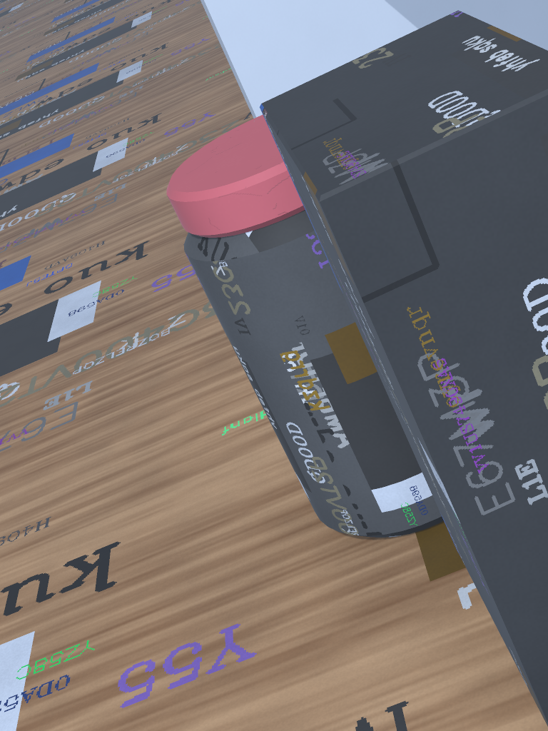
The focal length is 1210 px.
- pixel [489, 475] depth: 25.5 cm
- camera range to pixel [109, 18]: 181.2 cm
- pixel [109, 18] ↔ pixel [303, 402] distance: 156.3 cm
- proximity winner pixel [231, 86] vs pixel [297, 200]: Pixel [297, 200]
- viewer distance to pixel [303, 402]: 36.3 cm
